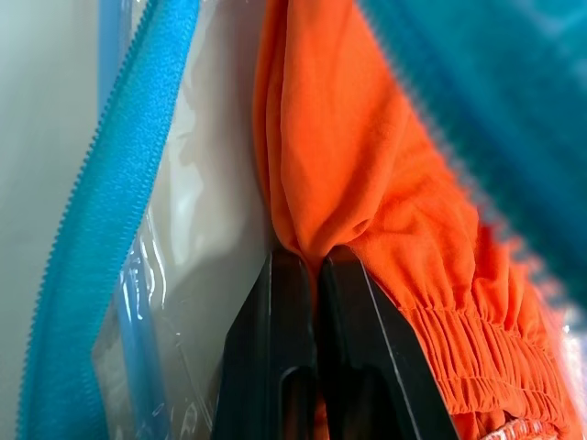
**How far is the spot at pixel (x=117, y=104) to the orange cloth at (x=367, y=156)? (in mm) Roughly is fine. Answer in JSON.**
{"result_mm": 63}

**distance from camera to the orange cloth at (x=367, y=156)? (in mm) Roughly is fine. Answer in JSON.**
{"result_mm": 98}

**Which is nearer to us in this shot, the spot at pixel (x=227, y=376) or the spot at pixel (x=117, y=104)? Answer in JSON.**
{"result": "spot at pixel (x=227, y=376)"}

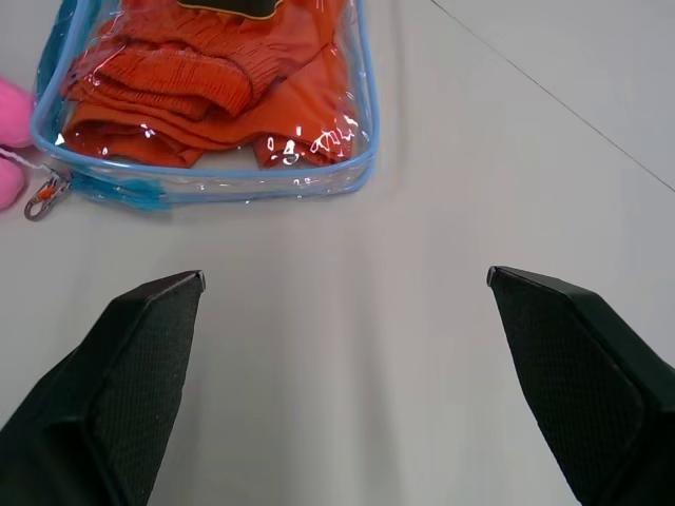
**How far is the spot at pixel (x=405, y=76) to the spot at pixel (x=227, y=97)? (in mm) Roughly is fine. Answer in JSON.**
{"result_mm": 156}

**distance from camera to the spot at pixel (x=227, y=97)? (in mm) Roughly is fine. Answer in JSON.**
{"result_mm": 221}

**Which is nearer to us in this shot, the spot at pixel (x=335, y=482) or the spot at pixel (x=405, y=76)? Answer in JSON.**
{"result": "spot at pixel (x=335, y=482)"}

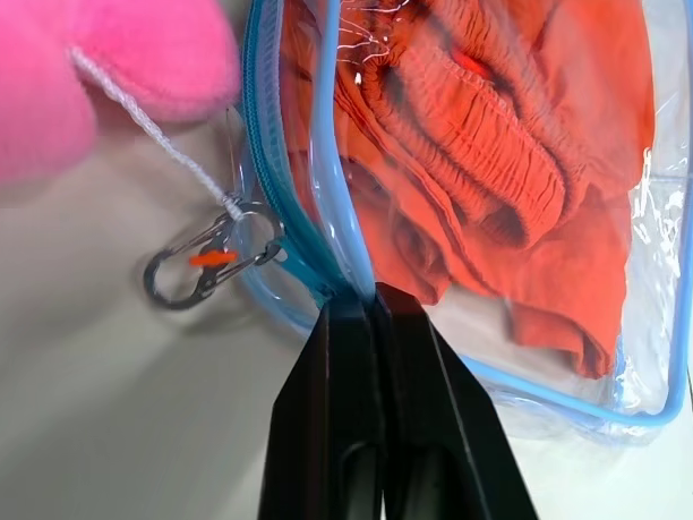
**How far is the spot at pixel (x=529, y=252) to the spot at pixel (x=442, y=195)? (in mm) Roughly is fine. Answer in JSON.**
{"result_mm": 49}

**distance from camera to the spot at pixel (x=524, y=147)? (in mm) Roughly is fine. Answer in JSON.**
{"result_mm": 152}

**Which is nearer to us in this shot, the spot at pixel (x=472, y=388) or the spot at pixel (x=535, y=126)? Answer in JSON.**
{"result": "spot at pixel (x=472, y=388)"}

